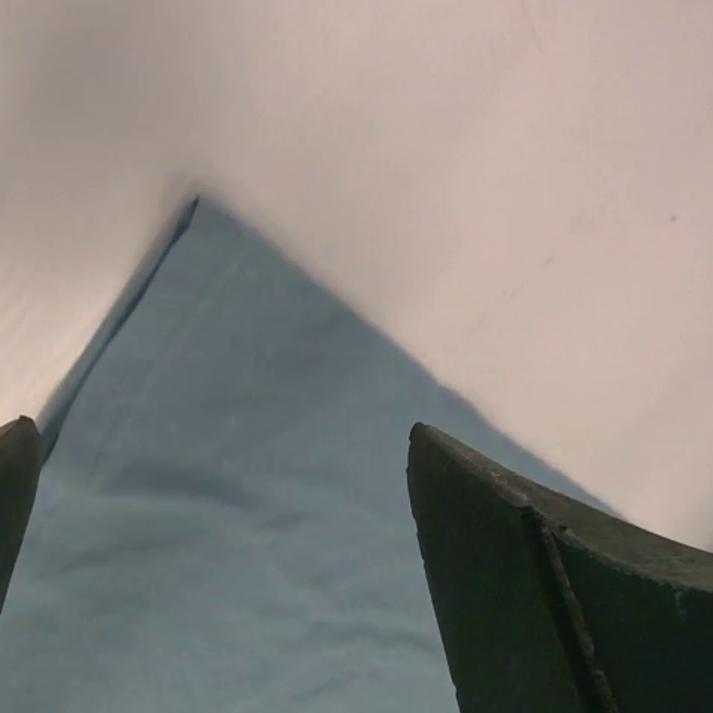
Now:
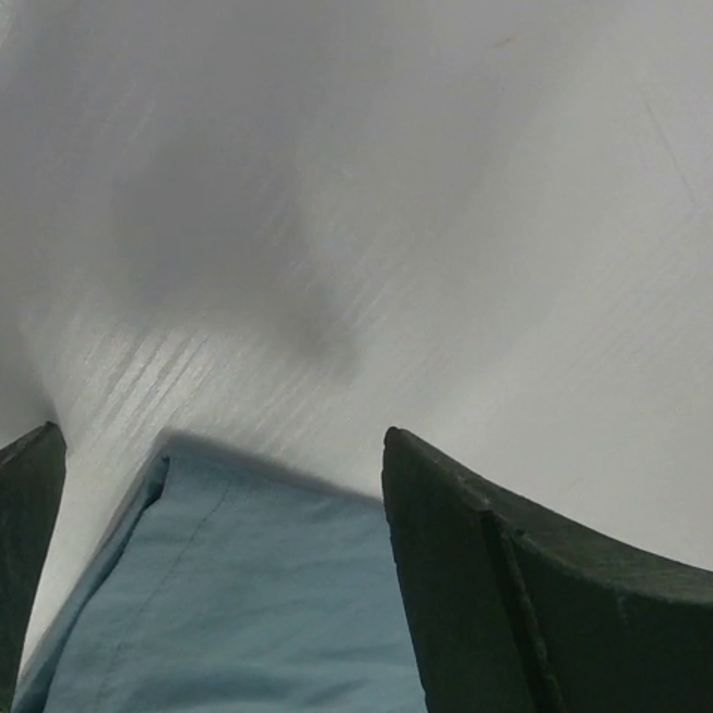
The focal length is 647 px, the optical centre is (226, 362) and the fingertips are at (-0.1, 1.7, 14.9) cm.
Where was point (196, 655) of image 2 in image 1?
[184, 437]
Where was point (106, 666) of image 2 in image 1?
[108, 427]
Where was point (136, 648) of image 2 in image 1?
[134, 416]
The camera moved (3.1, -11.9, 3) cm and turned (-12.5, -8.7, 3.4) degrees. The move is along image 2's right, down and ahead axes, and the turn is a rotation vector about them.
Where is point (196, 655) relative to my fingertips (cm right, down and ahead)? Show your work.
Match in image 1: (184, 437)
Lens distortion: small
Without the rotation = (184, 437) rotated by (12.5, 8.7, -3.4) degrees = (283, 295)
Disparity in y = 295 - 655 = -360 px
Pixels from centre = 295 - 362 = -67 px
Depth = (focal length * move down - pixels from centre * move ahead) / disparity = (647 * (-11.9) - (-67) * 3) / (-360) = (-7699.3 - (-201)) / (-360) = -7498.3 / (-360) = 20.8 cm
Right of the camera = (x - centre x) * depth / focal length = (196 - 226) * 20.8 / 647 = -1.0 cm
Down from the camera = (y - centre y) * depth / focal length = (655 - 362) * 20.8 / 647 = 9.4 cm
From the fingertips = (right, down, depth) - fingertips = (-1.0, 9.4, 20.8) - (-0.1, 1.7, 14.9) = (-0.9, 7.7, 5.9) cm
Between the fingers? no
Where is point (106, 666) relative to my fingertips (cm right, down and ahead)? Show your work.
Match in image 1: (108, 427)
Lens distortion: small
Without the rotation = (108, 427) rotated by (12.5, 8.7, -3.4) degrees = (208, 289)
Disparity in y = 289 - 666 = -377 px
Pixels from centre = 289 - 362 = -73 px
Depth = (focal length * move down - pixels from centre * move ahead) / disparity = (647 * (-11.9) - (-73) * 3) / (-377) = (-7699.3 - (-219)) / (-377) = -7480.3 / (-377) = 19.8 cm
Right of the camera = (x - centre x) * depth / focal length = (106 - 226) * 19.8 / 647 = -3.7 cm
Down from the camera = (y - centre y) * depth / focal length = (666 - 362) * 19.8 / 647 = 9.3 cm
From the fingertips = (right, down, depth) - fingertips = (-3.7, 9.3, 19.8) - (-0.1, 1.7, 14.9) = (-3.6, 7.6, 4.9) cm
Between the fingers? no
